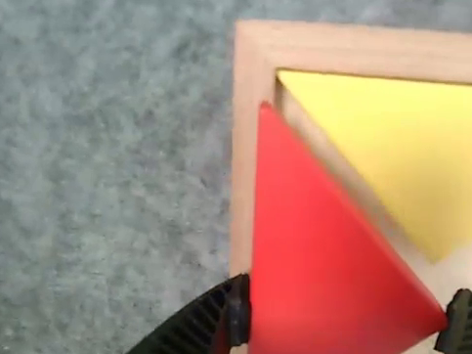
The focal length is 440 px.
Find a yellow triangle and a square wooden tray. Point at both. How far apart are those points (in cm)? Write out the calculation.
Yellow triangle: at (436, 153), depth ≈ 11.6 cm
Square wooden tray: at (251, 104), depth ≈ 10.5 cm
Offset in the image plane ≈ 4.9 cm
Depth offset = 11.6 − 10.5 = 1.1 cm
Distance = √(offset in the image plane² + depth offset²) = √(4.9² + 1.1²) = 5.0 cm
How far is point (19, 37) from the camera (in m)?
0.11
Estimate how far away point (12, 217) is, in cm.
12.9
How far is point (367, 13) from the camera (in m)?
0.11
